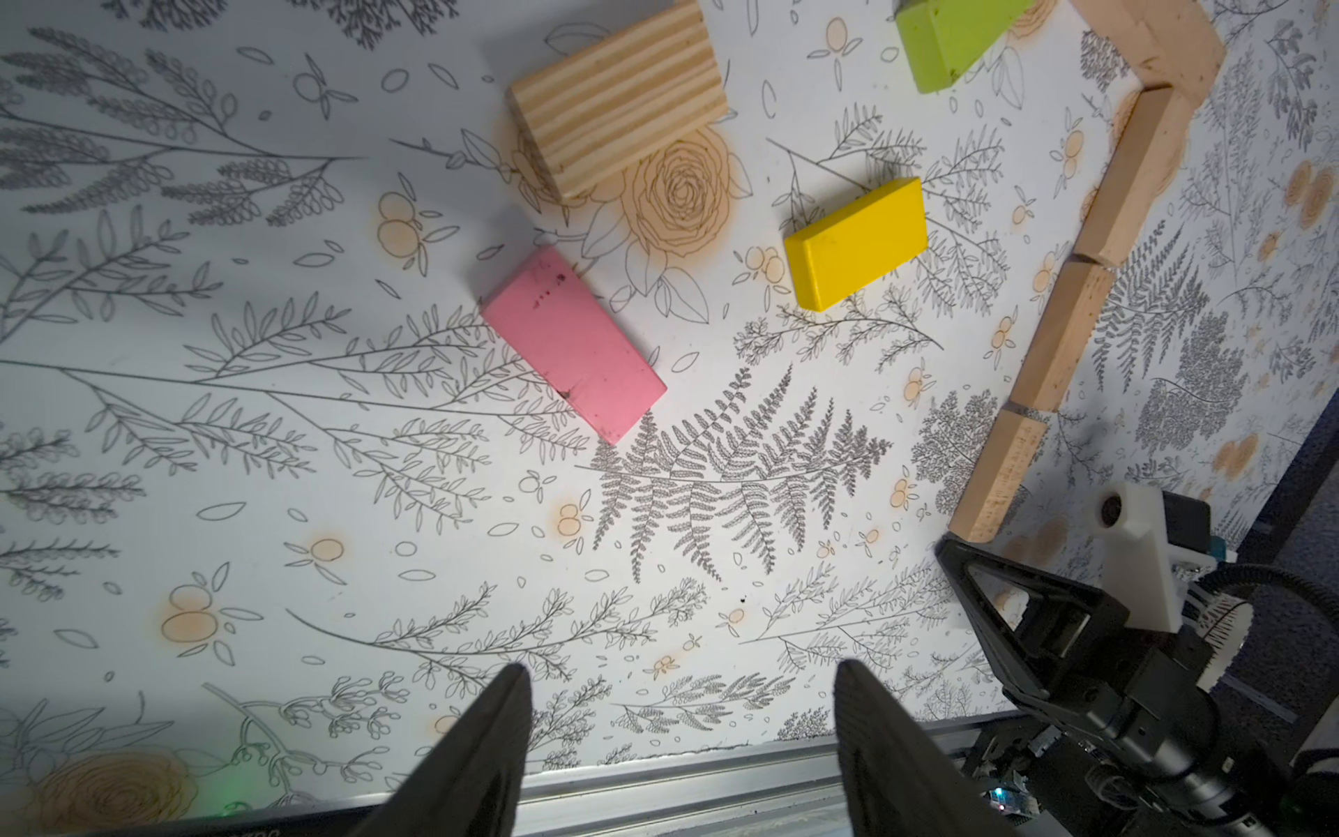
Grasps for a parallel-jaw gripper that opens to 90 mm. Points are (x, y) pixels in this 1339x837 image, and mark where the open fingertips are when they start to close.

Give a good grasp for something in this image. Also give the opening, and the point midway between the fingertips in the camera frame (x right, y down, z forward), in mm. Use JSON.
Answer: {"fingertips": [[840, 174], [861, 303]], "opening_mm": 51, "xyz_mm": [72, -66, 193]}

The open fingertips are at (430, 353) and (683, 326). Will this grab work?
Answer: Yes

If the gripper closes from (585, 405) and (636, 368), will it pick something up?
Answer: No

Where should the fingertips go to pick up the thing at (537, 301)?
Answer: [[520, 400], [630, 293]]

